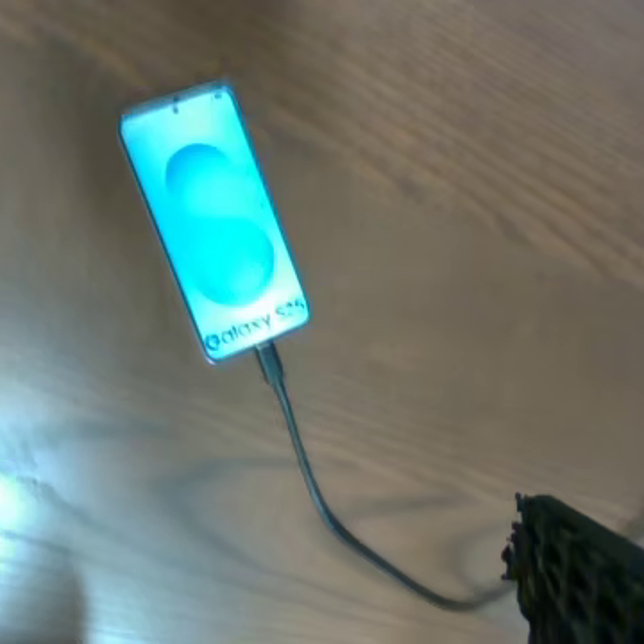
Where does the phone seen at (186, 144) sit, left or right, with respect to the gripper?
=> left
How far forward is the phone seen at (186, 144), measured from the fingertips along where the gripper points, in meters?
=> 0.261
